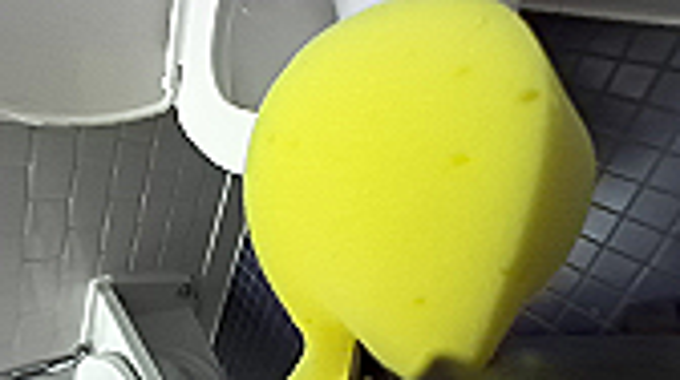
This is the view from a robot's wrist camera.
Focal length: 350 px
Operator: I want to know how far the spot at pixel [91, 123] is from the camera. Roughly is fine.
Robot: 51 centimetres
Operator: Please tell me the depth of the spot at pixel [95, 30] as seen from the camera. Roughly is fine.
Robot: 50 centimetres
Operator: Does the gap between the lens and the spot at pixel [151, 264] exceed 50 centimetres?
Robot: Yes
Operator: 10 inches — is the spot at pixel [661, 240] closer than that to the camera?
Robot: No
